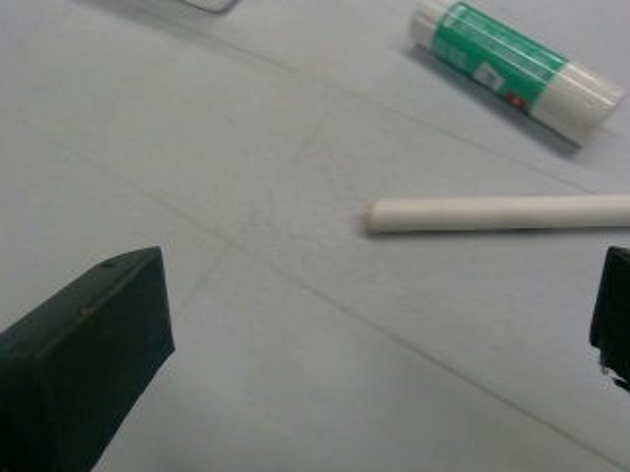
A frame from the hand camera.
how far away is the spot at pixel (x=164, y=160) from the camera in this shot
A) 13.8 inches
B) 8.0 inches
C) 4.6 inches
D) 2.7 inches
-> B) 8.0 inches
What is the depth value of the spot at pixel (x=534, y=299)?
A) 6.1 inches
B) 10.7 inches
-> A) 6.1 inches
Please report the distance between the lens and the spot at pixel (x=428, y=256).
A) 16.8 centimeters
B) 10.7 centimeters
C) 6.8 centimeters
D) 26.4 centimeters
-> A) 16.8 centimeters
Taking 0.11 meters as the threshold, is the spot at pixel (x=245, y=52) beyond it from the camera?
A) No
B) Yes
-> B) Yes
